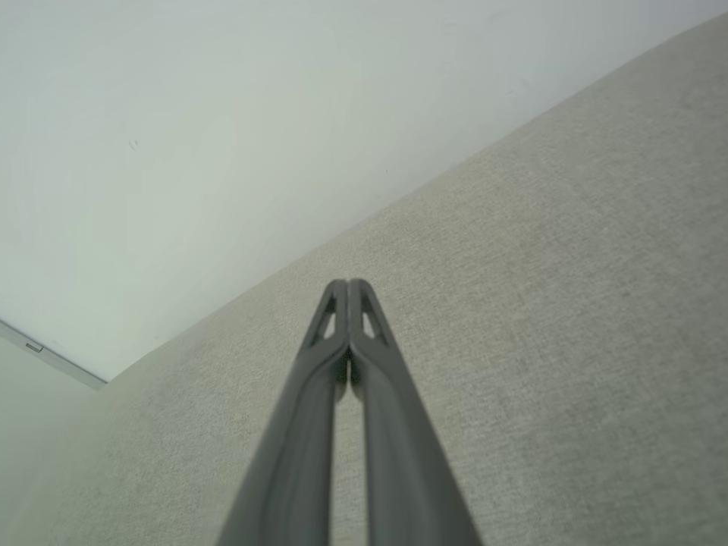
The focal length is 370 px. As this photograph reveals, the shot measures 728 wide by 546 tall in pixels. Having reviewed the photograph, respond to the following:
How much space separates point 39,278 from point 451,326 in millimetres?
925

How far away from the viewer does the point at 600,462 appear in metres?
0.150

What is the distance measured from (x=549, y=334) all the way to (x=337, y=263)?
238 millimetres

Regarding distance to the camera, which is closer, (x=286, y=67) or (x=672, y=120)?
(x=672, y=120)

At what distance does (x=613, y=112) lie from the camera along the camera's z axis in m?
0.304

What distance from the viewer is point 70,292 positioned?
2.570 feet

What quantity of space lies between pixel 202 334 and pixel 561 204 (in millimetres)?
446

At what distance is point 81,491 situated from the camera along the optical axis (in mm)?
379

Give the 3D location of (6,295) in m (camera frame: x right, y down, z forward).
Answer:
(-0.824, 0.052, 0.790)

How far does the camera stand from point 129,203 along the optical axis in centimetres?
64.9

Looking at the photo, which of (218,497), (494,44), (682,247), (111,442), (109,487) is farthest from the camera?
(494,44)

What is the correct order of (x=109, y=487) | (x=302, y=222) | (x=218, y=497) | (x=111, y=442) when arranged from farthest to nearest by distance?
(x=302, y=222), (x=111, y=442), (x=109, y=487), (x=218, y=497)

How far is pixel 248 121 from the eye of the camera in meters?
0.565

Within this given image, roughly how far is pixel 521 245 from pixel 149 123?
1.929ft

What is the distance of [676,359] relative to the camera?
6.25 inches

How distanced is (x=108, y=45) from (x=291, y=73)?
270 mm

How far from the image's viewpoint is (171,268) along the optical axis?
0.738 m

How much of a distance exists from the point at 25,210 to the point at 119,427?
0.516 metres

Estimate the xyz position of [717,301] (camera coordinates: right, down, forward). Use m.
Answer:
(0.155, 0.013, 0.164)

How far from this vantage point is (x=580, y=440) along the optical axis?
6.24 inches

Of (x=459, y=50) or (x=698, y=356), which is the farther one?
(x=459, y=50)

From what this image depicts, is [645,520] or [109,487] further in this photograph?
[109,487]

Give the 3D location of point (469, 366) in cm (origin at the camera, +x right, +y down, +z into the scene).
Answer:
(5.9, 5.2, 21.1)
